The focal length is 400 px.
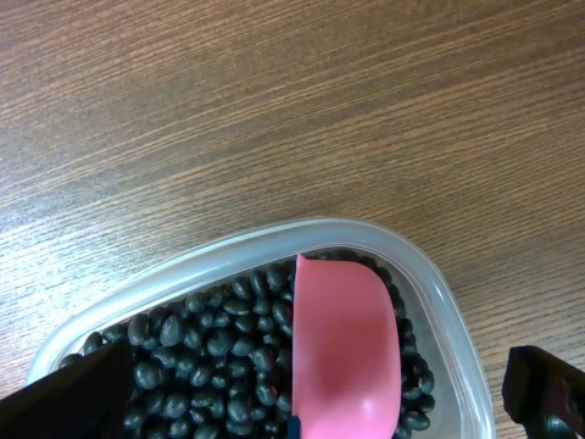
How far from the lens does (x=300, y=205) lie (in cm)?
20.9

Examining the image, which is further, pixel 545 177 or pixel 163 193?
pixel 163 193

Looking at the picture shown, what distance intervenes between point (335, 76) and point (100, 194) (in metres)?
0.14

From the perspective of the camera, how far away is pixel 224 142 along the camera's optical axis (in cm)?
21.4

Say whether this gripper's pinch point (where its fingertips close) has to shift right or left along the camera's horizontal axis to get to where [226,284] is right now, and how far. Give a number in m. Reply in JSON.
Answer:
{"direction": "left", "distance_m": 0.034}

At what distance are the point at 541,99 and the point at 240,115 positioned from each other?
0.510 ft

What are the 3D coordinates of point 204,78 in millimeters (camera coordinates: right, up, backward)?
(-47, 76, -216)

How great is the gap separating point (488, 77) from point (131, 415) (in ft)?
0.72

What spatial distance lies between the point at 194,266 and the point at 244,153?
3.51 inches

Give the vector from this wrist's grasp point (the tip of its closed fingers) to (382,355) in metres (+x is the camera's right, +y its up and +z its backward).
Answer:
(0.022, -0.011, -0.035)

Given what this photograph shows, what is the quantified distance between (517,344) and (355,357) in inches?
4.51

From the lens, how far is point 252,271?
0.16 metres

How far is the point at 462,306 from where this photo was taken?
0.20 meters

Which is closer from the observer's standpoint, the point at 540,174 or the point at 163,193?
the point at 540,174

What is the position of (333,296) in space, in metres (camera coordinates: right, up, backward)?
(0.014, -0.026, -0.133)

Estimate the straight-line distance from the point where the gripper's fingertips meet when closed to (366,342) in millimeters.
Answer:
40

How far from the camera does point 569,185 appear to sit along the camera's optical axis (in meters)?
0.19

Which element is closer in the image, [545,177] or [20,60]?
[545,177]

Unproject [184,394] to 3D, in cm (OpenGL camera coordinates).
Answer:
(-4.1, -6.7, -15.4)

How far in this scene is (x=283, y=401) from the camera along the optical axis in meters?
0.15

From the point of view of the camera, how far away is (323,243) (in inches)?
5.29

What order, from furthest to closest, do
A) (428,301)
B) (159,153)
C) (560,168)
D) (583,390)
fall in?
(159,153) → (560,168) → (428,301) → (583,390)

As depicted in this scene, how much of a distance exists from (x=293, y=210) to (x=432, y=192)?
0.07 m

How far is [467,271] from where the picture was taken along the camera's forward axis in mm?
196

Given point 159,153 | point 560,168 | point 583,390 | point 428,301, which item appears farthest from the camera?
point 159,153

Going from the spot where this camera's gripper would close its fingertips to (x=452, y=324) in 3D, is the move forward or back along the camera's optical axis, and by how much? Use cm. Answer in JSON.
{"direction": "forward", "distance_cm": 3.5}

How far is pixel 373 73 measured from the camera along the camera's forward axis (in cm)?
20.2
